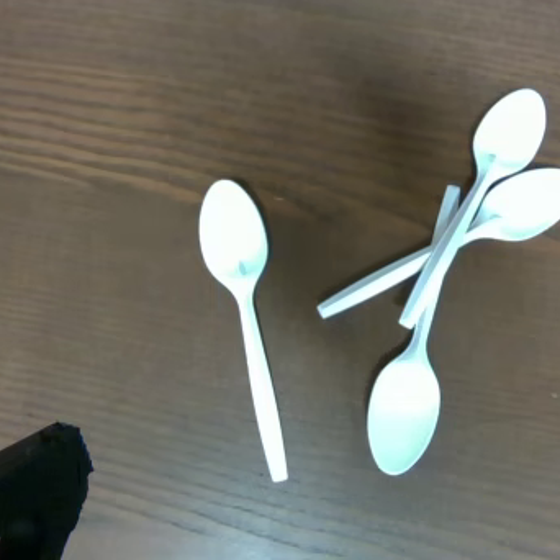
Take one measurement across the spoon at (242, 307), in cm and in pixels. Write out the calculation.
Actual size ≈ 15.0 cm
Opposite edges: (225, 181), (262, 445)
Size in pixels = √((262 - 225)² + (445 - 181)²) = 267 px
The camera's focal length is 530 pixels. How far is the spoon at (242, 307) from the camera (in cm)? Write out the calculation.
Depth = focal length × actual size / size in pixels = 530 × 15.0 / 267 = 29.8 cm
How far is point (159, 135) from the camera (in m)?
0.33
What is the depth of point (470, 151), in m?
0.33
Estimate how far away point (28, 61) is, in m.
0.34
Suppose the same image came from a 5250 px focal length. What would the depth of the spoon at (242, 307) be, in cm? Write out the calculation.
Depth = focal length × actual size / size in pixels = 5250 × 15.0 / 267 = 294.9 cm
